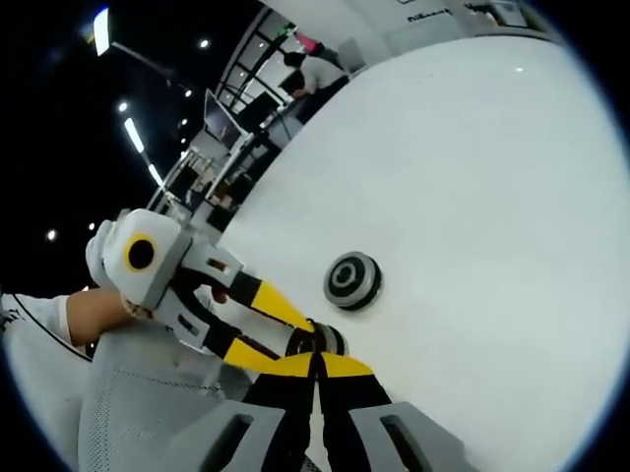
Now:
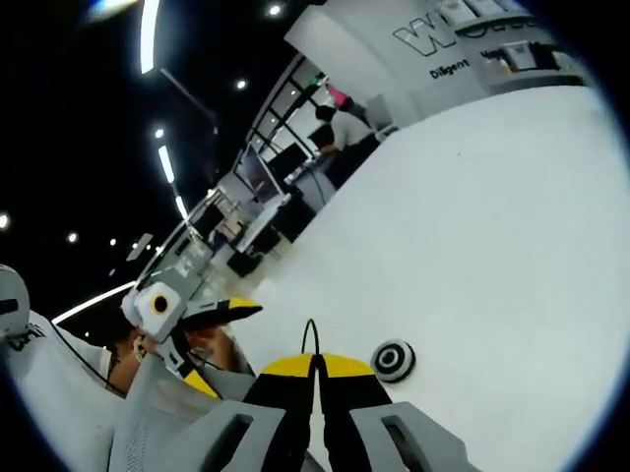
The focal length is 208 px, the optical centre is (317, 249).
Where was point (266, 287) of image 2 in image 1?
[233, 228]
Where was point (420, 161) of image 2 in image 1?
[389, 87]
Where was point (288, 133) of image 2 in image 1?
[259, 84]
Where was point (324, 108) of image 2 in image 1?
[292, 55]
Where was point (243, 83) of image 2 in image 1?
[206, 41]
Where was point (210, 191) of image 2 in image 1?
[183, 153]
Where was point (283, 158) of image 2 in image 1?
[253, 108]
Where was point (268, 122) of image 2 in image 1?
[236, 76]
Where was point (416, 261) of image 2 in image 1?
[380, 169]
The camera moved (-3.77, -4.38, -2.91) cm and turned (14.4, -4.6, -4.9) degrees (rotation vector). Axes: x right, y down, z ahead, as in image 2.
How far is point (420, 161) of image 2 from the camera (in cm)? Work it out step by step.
In image 1: (389, 87)
Lens distortion: too large to triangulate
Estimated depth: about 47.2 cm
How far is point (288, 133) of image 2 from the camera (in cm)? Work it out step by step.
In image 1: (259, 84)
Lens distortion: too large to triangulate
Estimated depth: about 380.3 cm
